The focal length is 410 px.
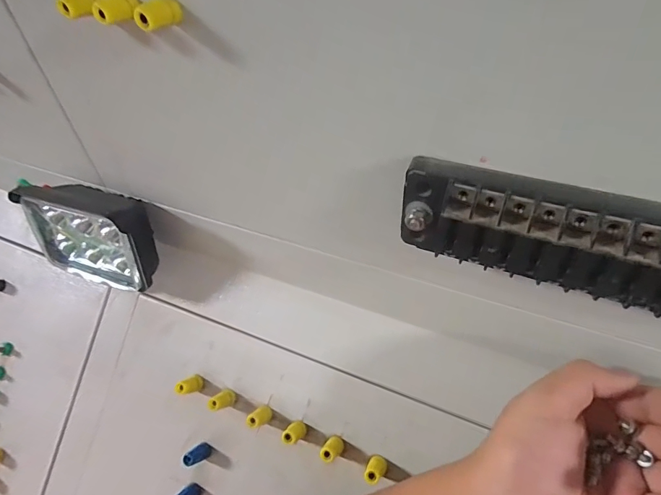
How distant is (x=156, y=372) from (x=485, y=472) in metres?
0.285

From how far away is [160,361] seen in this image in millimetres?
367

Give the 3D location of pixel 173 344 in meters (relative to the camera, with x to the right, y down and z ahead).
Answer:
(-0.137, 0.085, 0.362)

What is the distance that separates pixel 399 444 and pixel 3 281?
0.423 m

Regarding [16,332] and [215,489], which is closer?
[215,489]

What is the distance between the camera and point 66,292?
41.2 centimetres

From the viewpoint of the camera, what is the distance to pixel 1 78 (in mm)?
325

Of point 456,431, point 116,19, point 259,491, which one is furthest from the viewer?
point 259,491

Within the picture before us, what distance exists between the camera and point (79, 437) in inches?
15.23

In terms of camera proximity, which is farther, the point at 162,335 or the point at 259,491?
the point at 162,335

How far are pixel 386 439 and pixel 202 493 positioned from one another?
0.539 ft

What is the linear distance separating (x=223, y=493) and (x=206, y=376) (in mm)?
92

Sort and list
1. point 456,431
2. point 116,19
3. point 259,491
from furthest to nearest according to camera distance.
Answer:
point 259,491
point 456,431
point 116,19

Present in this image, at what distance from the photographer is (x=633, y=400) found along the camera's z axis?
0.216m

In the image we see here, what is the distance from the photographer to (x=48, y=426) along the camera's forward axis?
39.5 centimetres

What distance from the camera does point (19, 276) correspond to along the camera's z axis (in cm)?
43.7

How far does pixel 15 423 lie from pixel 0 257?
0.571ft

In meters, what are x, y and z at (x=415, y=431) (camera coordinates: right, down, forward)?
(0.060, 0.130, 0.284)

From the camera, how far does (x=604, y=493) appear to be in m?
0.203

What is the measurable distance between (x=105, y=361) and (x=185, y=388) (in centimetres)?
11.0

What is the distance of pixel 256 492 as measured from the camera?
1.042 feet

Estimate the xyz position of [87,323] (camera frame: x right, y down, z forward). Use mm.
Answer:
(-229, 72, 394)

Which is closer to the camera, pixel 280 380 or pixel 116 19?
pixel 116 19
